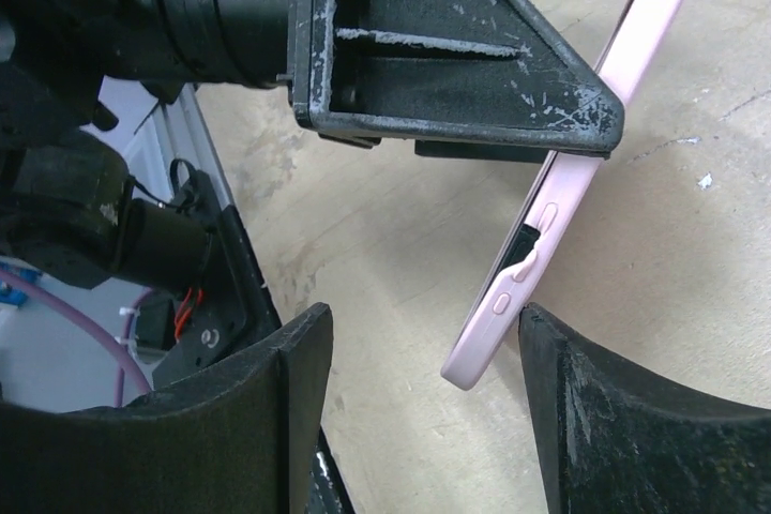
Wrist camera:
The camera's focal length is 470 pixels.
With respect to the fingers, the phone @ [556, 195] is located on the right.
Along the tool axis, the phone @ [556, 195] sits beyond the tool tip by 19 mm.
